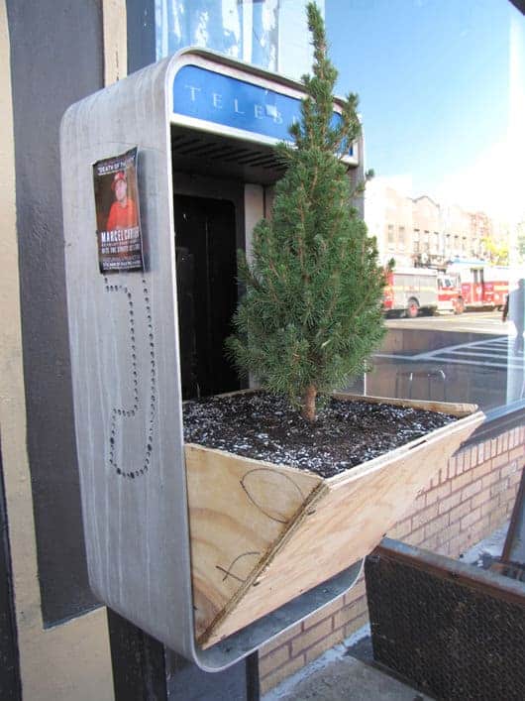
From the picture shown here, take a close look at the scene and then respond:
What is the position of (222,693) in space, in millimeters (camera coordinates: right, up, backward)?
(-105, -897, -1556)

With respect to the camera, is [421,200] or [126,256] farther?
[421,200]

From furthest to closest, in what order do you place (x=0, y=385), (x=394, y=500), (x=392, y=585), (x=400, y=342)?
(x=400, y=342)
(x=392, y=585)
(x=0, y=385)
(x=394, y=500)

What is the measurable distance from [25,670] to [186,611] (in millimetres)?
903

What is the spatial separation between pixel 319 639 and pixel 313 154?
220 cm

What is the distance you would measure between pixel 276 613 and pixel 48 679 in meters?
0.87

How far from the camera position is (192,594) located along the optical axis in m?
1.12

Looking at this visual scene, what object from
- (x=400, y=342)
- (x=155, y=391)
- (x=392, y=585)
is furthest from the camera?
(x=400, y=342)

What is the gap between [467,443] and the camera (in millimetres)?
3396

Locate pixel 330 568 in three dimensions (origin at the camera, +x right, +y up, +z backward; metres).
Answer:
(0.15, -0.48, -1.32)

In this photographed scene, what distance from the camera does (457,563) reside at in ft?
6.84

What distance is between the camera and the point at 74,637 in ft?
6.00

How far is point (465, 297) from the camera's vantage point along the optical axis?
3.98 m

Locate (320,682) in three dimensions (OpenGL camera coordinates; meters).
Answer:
(0.24, -1.37, -2.46)

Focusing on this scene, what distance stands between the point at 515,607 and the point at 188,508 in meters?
1.34

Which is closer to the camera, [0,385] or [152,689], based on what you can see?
[152,689]

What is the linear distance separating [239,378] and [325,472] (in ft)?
2.46

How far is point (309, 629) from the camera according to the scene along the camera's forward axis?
253 centimetres

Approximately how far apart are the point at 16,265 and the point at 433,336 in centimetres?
263

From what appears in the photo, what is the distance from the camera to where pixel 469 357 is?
3936 millimetres

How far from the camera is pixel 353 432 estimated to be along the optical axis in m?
1.23

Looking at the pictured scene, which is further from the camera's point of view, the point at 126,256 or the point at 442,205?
the point at 442,205

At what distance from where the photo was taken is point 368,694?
2.36 metres
